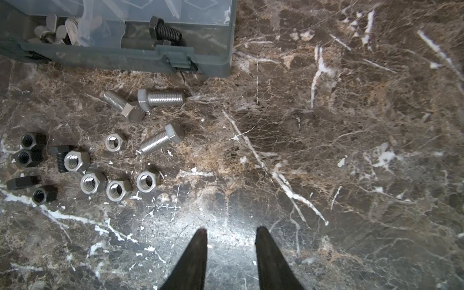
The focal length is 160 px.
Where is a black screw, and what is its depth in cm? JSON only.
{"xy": [60, 150], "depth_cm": 20.1}
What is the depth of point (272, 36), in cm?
20.2
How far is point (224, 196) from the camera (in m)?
0.20
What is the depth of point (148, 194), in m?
0.21
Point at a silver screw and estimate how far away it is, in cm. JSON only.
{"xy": [173, 134], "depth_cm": 18.1}
